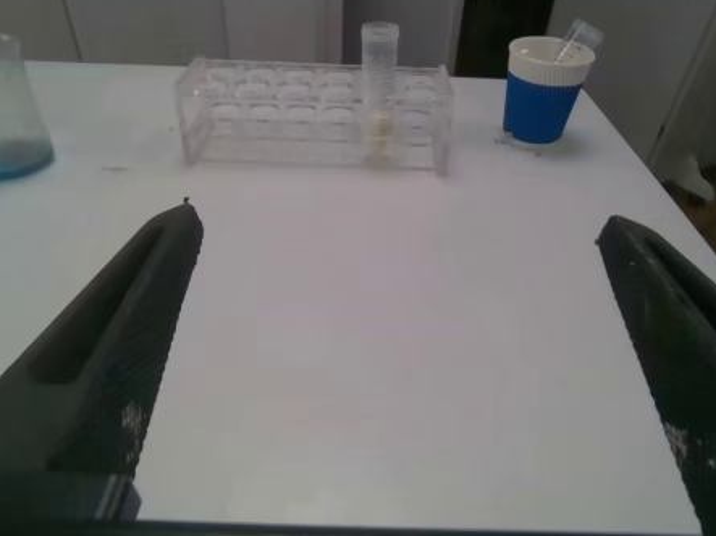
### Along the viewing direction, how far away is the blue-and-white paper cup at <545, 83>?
Roughly 0.47 meters.

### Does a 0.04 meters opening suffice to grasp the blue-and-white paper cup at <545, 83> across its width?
Nope.

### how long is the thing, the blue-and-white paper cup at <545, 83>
Roughly 0.10 meters.

